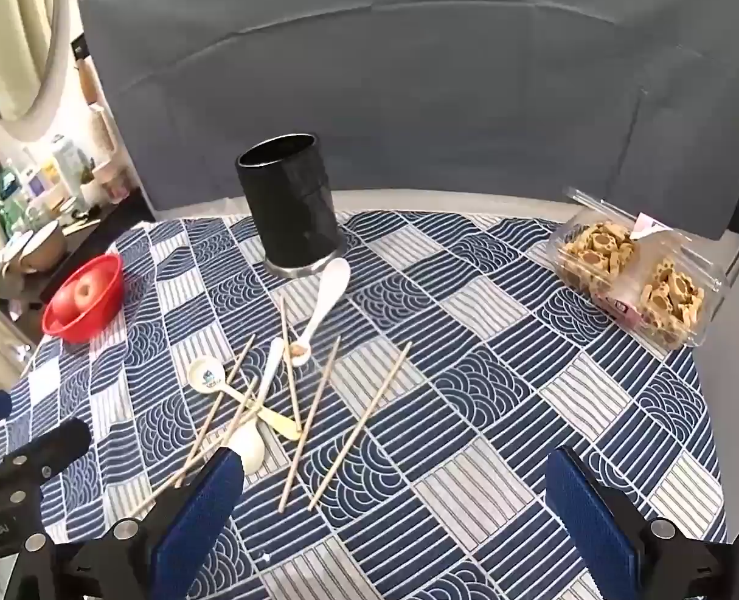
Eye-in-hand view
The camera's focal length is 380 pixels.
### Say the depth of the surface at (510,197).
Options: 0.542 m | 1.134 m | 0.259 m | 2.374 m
0.542 m

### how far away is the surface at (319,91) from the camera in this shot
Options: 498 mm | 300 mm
498 mm

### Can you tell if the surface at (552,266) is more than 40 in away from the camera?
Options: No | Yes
No

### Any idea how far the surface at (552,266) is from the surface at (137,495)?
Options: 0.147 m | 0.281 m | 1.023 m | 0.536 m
0.536 m

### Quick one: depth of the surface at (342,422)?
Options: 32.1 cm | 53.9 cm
32.1 cm

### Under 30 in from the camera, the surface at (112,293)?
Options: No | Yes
Yes

